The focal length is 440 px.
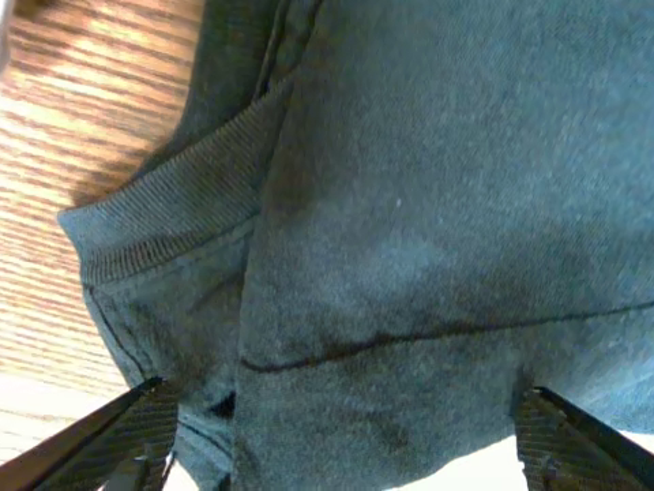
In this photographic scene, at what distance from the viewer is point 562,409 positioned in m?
0.08

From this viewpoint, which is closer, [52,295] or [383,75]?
[383,75]

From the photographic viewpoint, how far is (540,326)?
100mm

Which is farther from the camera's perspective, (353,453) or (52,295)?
(52,295)

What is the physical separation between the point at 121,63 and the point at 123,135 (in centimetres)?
1.6

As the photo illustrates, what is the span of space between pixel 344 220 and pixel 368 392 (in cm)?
4.0

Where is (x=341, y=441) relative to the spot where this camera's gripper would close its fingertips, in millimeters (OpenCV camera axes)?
(-1, 12, 9)

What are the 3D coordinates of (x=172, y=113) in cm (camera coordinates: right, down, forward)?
(-3.5, -3.0, 10.2)

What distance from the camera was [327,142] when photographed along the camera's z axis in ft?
0.29

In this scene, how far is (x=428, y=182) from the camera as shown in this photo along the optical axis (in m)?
0.09

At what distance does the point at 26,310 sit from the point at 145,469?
0.235 feet

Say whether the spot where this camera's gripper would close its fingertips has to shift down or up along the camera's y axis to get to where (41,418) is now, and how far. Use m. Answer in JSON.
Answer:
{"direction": "down", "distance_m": 0.022}

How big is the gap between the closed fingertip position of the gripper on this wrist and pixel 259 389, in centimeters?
2.1

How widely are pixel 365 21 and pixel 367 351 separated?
6.9 cm

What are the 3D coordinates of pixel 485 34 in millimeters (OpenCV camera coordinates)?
(30, -40, 81)

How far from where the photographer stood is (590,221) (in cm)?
9.3

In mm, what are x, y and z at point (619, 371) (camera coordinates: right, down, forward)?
(68, 30, 99)

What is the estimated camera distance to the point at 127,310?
0.340 ft

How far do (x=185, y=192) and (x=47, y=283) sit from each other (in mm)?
59

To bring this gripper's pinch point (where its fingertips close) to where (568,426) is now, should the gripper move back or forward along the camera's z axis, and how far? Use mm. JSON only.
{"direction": "back", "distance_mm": 23}

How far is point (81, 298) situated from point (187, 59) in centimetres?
7.2

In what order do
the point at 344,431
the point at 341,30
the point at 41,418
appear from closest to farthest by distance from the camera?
the point at 341,30 < the point at 344,431 < the point at 41,418

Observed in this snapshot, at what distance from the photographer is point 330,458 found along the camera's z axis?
0.10m

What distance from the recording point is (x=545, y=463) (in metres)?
0.08

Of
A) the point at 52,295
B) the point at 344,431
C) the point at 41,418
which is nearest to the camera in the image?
the point at 344,431

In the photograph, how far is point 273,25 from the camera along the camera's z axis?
0.09 m
